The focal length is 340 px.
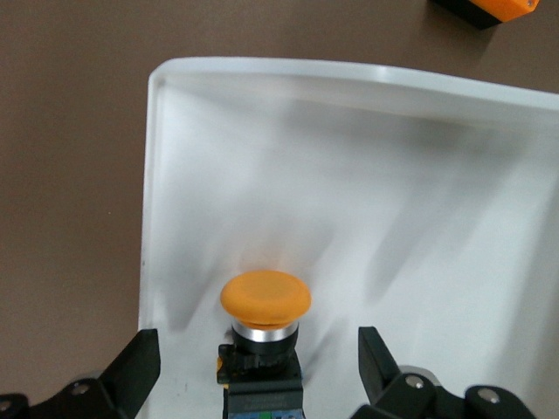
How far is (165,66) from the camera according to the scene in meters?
0.124

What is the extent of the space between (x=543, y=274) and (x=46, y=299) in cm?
43.3

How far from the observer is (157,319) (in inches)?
6.38

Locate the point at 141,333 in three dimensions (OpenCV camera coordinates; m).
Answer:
(-0.058, 0.051, 0.139)

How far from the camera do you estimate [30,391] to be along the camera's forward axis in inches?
14.68

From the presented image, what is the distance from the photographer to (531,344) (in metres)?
0.196

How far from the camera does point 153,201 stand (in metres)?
0.146

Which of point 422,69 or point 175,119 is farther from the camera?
point 422,69

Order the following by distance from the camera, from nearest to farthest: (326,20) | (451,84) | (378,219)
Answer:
(451,84) < (378,219) < (326,20)

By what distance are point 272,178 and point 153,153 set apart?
5.3cm

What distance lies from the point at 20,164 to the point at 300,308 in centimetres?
32.3

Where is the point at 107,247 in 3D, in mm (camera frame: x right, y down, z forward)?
(-182, 38, 351)

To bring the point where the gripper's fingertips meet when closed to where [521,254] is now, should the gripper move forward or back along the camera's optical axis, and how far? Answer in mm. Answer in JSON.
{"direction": "forward", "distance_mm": 23}

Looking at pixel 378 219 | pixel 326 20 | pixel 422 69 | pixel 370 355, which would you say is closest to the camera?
pixel 370 355

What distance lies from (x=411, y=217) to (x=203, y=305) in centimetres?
11.4

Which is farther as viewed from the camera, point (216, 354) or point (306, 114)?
point (216, 354)

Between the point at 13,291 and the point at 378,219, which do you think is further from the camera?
the point at 13,291

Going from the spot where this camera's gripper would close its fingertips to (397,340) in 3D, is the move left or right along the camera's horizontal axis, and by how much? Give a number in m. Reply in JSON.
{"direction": "right", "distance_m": 0.076}

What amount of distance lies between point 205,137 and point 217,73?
0.125 ft

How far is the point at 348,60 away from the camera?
0.348m

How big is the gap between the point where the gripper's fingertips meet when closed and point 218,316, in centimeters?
2.3

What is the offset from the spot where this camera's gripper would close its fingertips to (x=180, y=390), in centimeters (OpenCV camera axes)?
(-4.3, 3.6, 1.4)

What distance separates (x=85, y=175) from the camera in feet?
1.089

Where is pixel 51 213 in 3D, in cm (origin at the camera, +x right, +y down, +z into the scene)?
(-23.0, 0.3, 33.5)

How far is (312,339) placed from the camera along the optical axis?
18.2cm

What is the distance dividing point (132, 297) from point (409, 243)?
309 millimetres

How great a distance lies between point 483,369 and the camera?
20.4 cm
